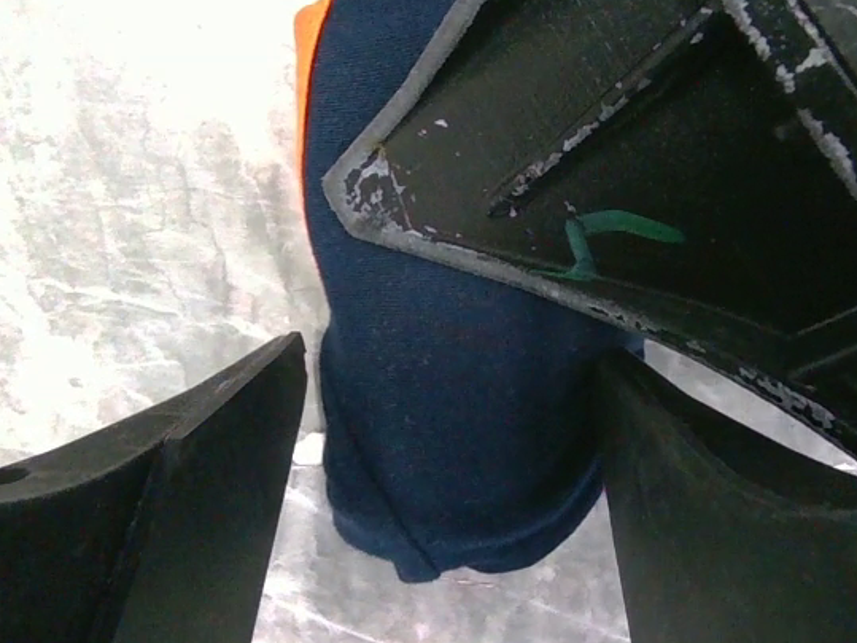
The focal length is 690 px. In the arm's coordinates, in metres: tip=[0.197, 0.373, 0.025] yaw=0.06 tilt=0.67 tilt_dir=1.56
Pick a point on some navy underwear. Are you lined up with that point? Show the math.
Navy underwear: pixel (466, 526)
Going straight down, the gripper lands at: (443, 355)
Offset right in the picture ≈ 0.004 m
Offset up in the picture ≈ -0.020 m
Picture right, in the arm's axes = (cos(yaw), sin(yaw)) = (cos(0.06), sin(0.06)) = (0.998, 0.060)
Picture up, in the arm's axes = (-sin(yaw), cos(yaw)) = (-0.060, 0.998)
Move = offset right * picture right + offset up * picture up = 0.004 * (0.998, 0.060) + (-0.020) * (-0.060, 0.998) = (0.005, -0.020) m
Goal = tip + move = (0.197, 0.373) + (0.005, -0.020) = (0.202, 0.353) m
Distance to move = sqrt(0.005^2 + (-0.020)^2) = 0.021 m
Lined up (within 0.02 m)? 0.021 >= 0.02, so no
